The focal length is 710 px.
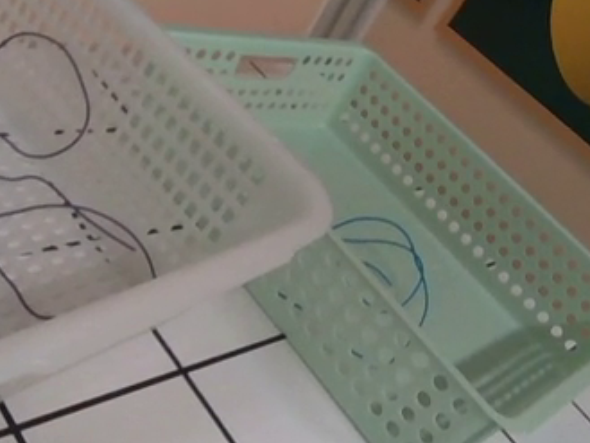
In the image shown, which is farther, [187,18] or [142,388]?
[187,18]

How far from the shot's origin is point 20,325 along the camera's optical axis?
336mm

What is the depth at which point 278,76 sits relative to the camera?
1.951 ft

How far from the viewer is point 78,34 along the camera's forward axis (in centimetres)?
42.7

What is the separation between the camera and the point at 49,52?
17.19 inches

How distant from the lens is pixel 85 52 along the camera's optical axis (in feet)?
1.40

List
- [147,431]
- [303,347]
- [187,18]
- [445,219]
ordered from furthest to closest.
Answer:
[187,18] → [445,219] → [303,347] → [147,431]

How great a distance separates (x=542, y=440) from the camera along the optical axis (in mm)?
492

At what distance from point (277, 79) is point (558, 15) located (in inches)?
11.02

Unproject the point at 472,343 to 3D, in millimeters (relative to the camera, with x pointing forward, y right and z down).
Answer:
(532, 131, 91)

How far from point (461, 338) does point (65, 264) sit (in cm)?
29.8

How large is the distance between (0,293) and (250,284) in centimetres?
15.6

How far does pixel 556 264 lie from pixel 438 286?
91mm

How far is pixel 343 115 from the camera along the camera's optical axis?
0.68 m

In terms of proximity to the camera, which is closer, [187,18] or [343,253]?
[343,253]

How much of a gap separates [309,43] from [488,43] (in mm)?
228

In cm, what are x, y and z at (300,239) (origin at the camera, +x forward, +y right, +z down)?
(33.0, 0.2, 0.9)

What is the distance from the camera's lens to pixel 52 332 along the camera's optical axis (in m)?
0.22

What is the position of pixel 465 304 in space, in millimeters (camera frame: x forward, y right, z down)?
(569, 133, 66)

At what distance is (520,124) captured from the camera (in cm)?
71.7

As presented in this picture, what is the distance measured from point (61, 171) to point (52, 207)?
5.5 cm

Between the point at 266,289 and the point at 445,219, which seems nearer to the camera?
the point at 266,289

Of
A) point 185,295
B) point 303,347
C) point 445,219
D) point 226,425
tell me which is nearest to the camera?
point 185,295
